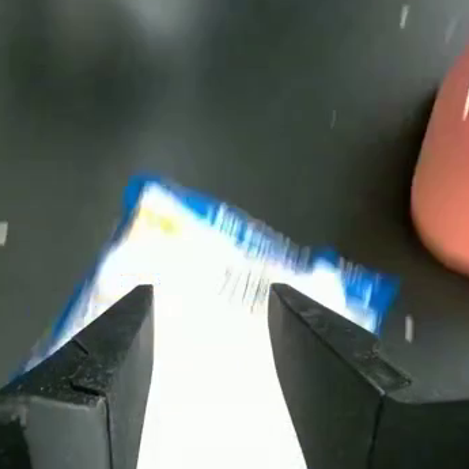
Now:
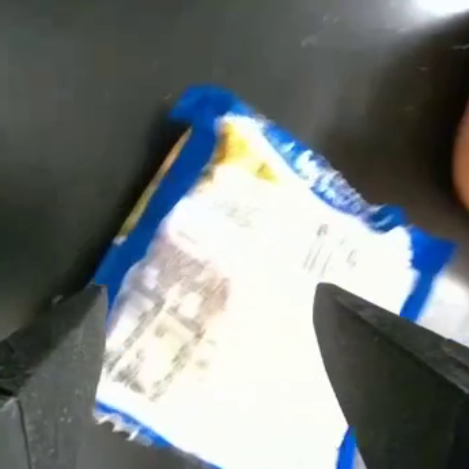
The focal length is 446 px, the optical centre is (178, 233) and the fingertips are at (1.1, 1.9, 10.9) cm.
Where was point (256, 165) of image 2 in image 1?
[161, 222]
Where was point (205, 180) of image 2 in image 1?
[124, 237]
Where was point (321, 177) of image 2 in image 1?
[239, 226]
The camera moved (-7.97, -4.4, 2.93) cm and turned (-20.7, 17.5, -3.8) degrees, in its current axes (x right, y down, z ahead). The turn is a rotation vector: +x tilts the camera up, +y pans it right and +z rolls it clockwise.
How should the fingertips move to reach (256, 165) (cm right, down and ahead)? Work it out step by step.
Same point in image 1: (161, 222)
Lens distortion: small
Without the rotation = (161, 222) rotated by (20.7, -17.5, 3.8) degrees = (16, 38)
Shift in x = 16 − 256 = -240 px
Pixels from centre = 16 − 178 = -162 px
Depth = (focal length × move right − pixels from centre × move ahead) / shift = (446 × (-7.97) − (-162) × 2.93) / (-240) = (-3554.62 − (-474.66)) / (-240) = -3079.96 / (-240) = 12.8 cm
Right of the camera = (x − centre x) × depth / focal length = (256 − 178) × 12.8 / 446 = 2.2 cm
Down from the camera = (y − centre y) × depth / focal length = (165 − 233) × 12.8 / 446 = -2.0 cm
Offset = (right, down, depth) − fingertips = (2.2, -2.0, 12.8) − (1.1, 1.9, 10.9) = (1.1, -3.9, 1.9) cm
Between the fingers? no
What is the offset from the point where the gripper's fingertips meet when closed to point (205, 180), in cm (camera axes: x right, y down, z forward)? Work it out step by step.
Same point in image 1: (124, 237)
Lens distortion: small
Without the rotation = (124, 237) rotated by (20.7, -17.5, 3.8) degrees = (-30, 50)
Shift in x = -30 − 205 = -235 px
Pixels from centre = -30 − 178 = -208 px
Depth = (focal length × move right − pixels from centre × move ahead) / shift = (446 × (-7.97) − (-208) × 2.93) / (-235) = (-3554.62 − (-609.44)) / (-235) = -2945.18 / (-235) = 12.5 cm
Right of the camera = (x − centre x) × depth / focal length = (205 − 178) × 12.5 / 446 = 0.8 cm
Down from the camera = (y − centre y) × depth / focal length = (180 − 233) × 12.5 / 446 = -1.5 cm
Offset = (right, down, depth) − fingertips = (0.8, -1.5, 12.5) − (1.1, 1.9, 10.9) = (-0.3, -3.4, 1.6) cm
Between the fingers? no
